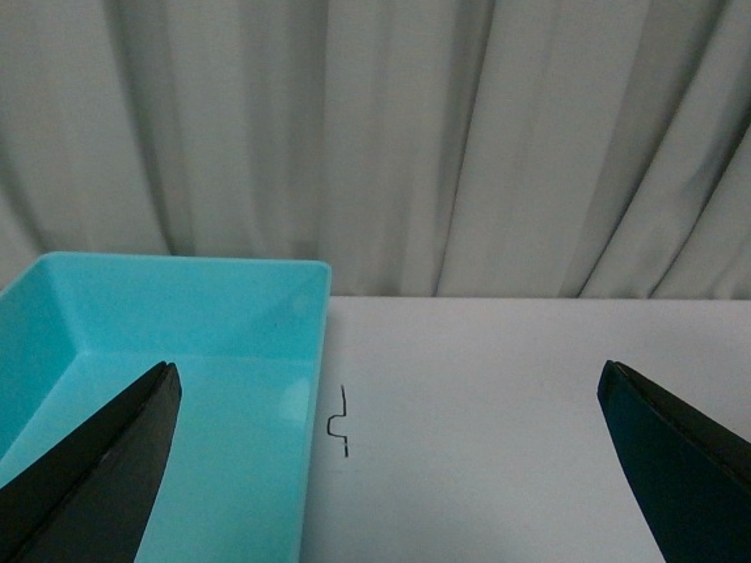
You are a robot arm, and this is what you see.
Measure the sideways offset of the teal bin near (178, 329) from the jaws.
Left 0.144 m
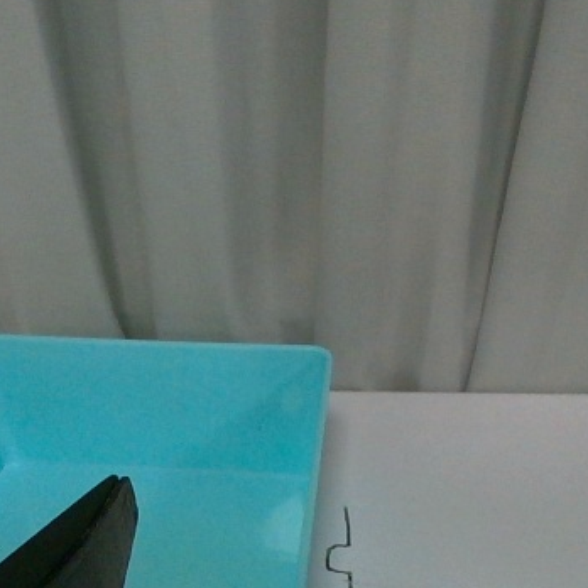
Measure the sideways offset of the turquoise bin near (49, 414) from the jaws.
Left 0.201 m
